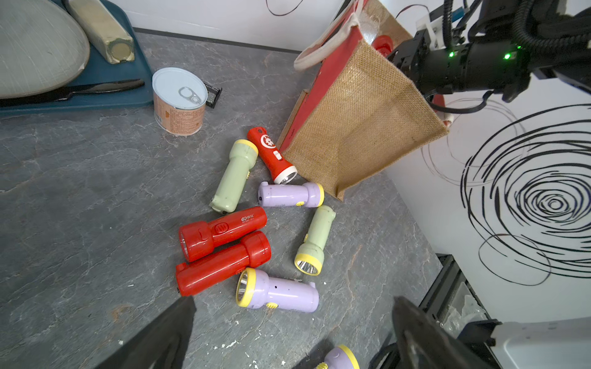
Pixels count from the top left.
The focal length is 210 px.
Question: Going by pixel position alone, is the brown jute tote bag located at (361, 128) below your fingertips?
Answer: No.

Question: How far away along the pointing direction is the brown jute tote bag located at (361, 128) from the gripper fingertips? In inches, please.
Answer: Something like 11.7 inches.

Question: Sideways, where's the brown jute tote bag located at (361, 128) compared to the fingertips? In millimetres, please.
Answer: 116 millimetres right to line up with the brown jute tote bag located at (361, 128).

